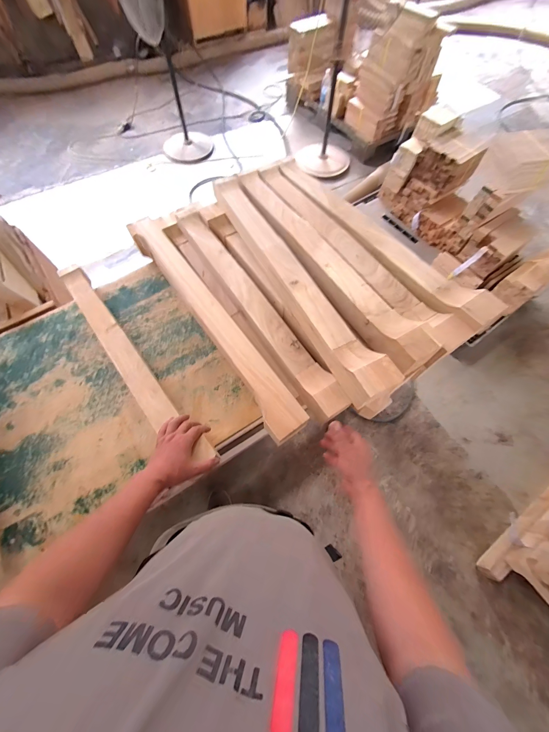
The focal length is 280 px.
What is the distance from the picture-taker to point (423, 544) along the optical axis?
4.477ft

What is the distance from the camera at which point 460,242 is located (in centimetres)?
179.4

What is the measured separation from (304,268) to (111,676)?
2.166ft

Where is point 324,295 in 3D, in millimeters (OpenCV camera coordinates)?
(110, -156, 626)

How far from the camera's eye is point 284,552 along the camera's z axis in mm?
340

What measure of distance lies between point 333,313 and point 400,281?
0.185 m

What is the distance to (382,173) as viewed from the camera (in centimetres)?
225.4

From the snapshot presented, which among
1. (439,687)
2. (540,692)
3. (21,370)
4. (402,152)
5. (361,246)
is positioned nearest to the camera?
(439,687)

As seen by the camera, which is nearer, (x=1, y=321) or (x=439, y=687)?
(x=439, y=687)

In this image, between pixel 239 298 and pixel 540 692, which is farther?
pixel 540 692

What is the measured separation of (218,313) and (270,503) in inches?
41.11

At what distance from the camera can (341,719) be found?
0.584 feet

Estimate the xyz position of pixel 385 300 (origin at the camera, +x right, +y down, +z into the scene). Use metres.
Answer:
(0.246, -0.146, 0.628)

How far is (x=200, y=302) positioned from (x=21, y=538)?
649 millimetres

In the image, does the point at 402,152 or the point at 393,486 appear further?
the point at 402,152

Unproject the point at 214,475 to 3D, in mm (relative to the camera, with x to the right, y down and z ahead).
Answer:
(-293, 536, 1394)

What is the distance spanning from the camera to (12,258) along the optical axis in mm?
1059

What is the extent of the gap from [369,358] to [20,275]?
1.277 meters

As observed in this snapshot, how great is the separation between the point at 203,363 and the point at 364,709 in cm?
69.8

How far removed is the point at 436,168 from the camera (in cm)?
167.7

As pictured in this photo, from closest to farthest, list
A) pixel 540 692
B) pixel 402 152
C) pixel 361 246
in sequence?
pixel 361 246 < pixel 540 692 < pixel 402 152

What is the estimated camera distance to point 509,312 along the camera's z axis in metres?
1.665

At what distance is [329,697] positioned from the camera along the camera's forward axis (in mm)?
188
